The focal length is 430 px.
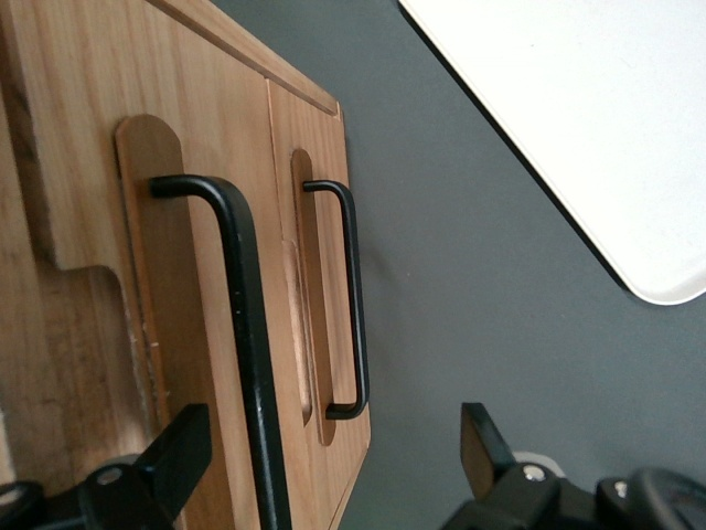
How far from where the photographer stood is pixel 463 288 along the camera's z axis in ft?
1.328

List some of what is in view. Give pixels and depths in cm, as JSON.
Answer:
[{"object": "long black bar handle", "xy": [245, 331], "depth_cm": 14.4}]

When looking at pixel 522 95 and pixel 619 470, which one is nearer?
pixel 522 95

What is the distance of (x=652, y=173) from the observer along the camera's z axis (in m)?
0.348

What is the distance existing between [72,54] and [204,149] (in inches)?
2.52

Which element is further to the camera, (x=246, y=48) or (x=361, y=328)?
(x=361, y=328)

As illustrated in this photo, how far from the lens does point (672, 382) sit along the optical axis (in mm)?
372

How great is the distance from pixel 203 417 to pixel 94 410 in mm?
31

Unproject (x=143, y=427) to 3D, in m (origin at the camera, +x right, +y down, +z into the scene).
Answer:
(-0.071, 0.054, 0.141)

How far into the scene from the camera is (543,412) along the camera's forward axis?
1.327 ft

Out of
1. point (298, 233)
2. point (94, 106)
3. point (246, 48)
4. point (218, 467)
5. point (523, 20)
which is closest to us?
point (94, 106)

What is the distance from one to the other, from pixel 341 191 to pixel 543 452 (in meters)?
0.327

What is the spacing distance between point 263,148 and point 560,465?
0.399 metres

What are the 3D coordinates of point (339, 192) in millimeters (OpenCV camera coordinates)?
(-13, -48, 281)

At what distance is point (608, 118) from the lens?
1.147ft

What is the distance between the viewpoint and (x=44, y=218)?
0.365ft

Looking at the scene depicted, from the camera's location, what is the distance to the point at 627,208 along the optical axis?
0.357 meters

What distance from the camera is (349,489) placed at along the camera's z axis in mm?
365
